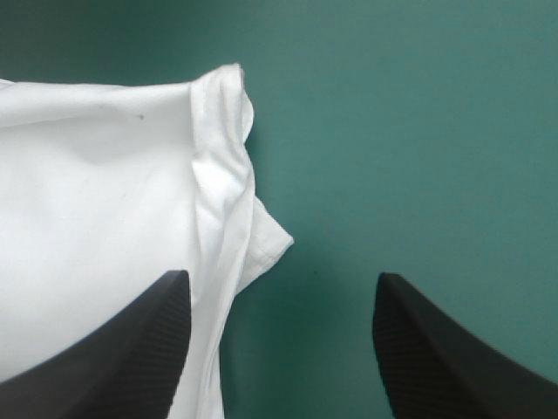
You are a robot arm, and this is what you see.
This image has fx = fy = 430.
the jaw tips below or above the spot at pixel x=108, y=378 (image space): above
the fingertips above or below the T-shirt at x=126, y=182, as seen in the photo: below
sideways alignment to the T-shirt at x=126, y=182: 3.3 inches left
